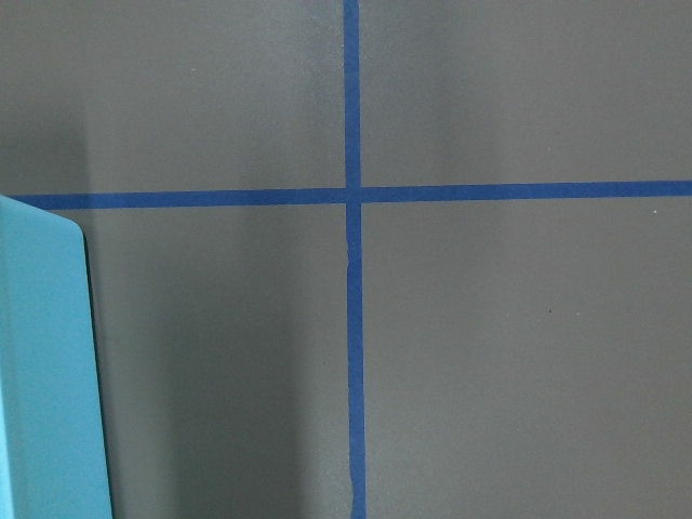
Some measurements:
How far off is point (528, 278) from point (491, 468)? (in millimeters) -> ~126 mm
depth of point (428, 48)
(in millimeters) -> ~324 mm
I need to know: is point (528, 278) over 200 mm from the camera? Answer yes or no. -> Yes
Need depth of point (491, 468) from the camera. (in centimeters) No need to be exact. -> ~32 cm
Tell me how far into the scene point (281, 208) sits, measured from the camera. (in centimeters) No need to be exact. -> ~33 cm
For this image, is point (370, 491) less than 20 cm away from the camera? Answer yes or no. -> No
